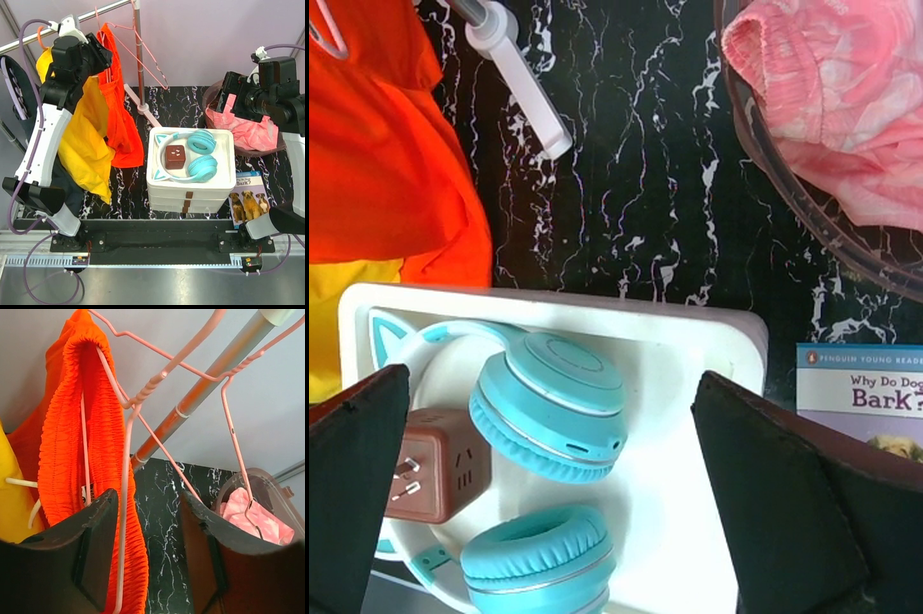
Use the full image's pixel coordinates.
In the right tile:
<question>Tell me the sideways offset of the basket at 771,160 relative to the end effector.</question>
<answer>Probably 17.5 cm to the right.</answer>
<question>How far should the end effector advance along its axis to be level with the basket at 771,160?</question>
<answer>The basket at 771,160 is 26.0 cm ahead.</answer>
